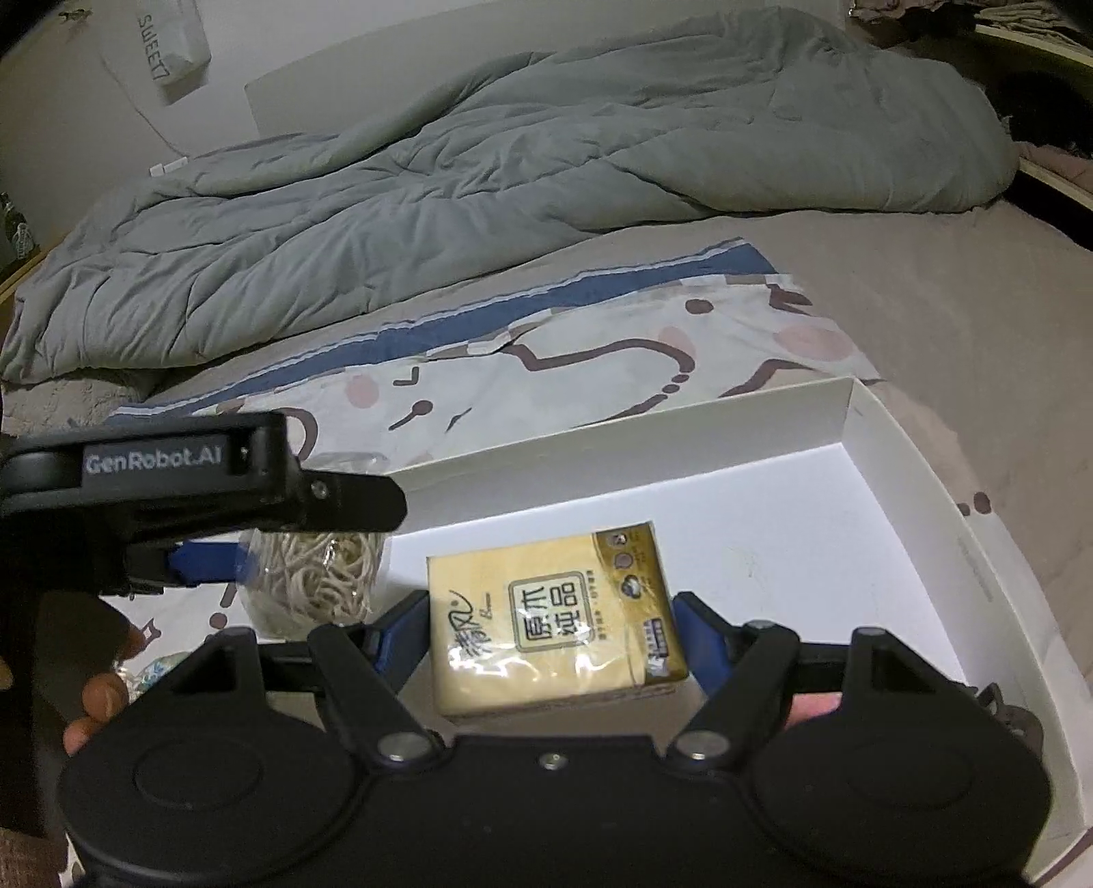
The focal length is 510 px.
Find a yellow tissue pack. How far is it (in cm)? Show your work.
Position in the image: (563, 621)
Opposite edges: (431, 642), (669, 605)
Apparent size = sqrt((669 - 431)^2 + (642 - 605)^2) = 241 px
Real size: about 6.0 cm
Distance from the camera = focal length * real size / apparent size = 510 * 6.0 / 241 = 12.7 cm
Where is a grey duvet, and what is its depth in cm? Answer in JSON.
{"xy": [757, 109], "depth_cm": 59.9}
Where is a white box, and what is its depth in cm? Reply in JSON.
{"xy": [791, 504], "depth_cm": 26.3}
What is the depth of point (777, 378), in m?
0.322
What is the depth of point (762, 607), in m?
0.226
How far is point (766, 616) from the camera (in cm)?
22.2
